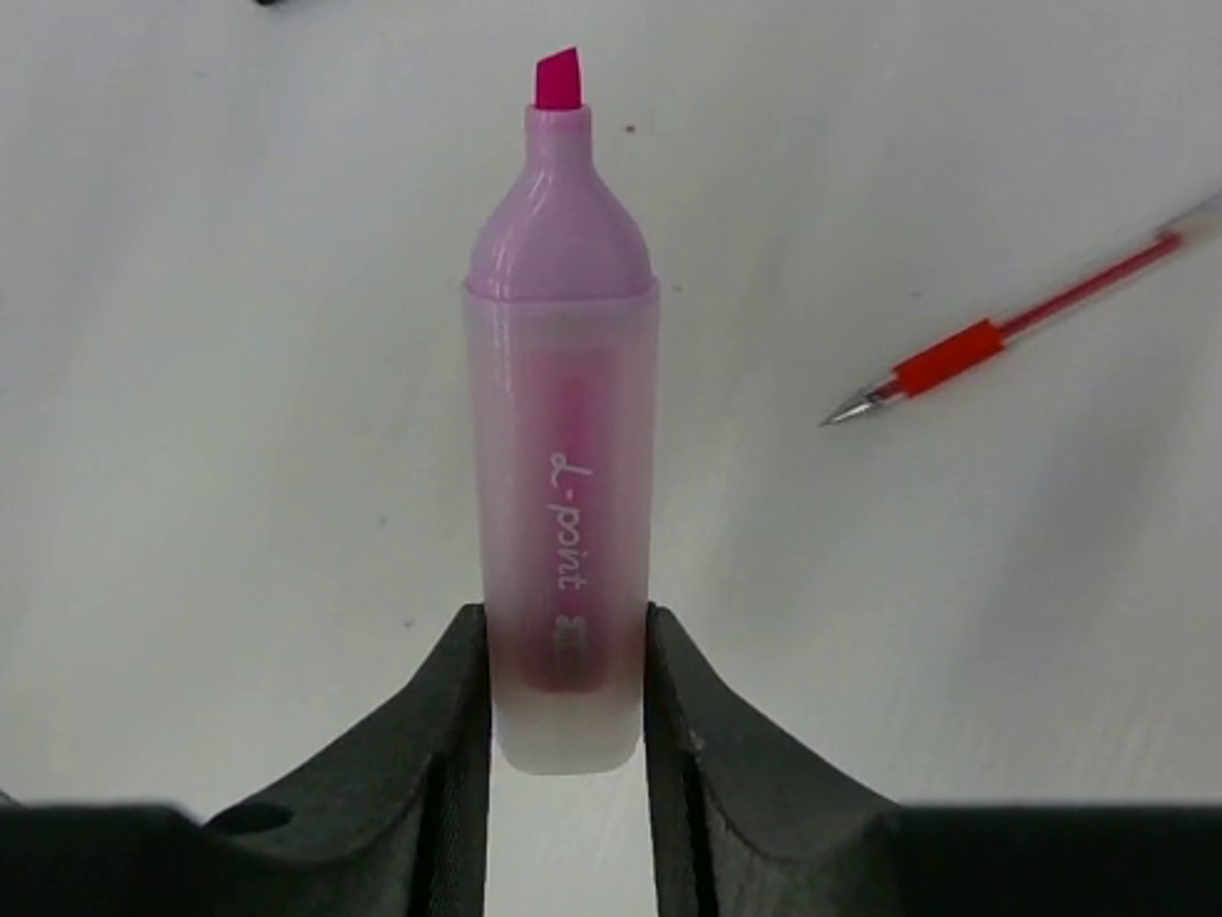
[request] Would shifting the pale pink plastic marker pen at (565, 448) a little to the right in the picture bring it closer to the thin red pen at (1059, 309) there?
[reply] yes
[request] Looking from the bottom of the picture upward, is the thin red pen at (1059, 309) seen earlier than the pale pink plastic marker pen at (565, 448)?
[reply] no
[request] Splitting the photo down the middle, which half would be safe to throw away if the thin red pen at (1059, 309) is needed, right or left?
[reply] left
